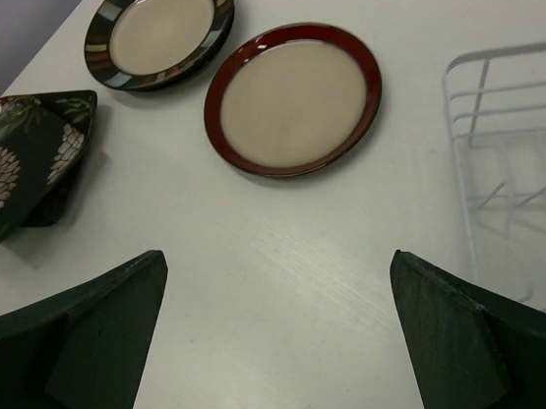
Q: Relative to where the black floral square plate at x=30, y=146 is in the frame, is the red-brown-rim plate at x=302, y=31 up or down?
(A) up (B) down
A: A
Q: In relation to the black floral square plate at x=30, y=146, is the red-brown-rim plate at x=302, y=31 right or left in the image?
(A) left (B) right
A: B
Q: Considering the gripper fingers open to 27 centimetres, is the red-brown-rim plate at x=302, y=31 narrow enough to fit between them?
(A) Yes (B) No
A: A
